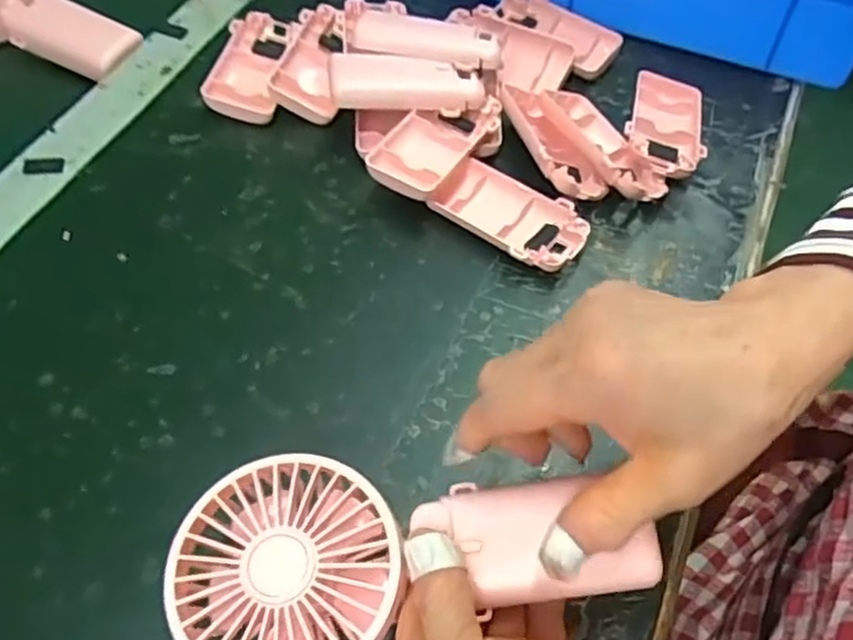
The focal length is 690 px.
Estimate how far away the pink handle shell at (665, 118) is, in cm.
45.3
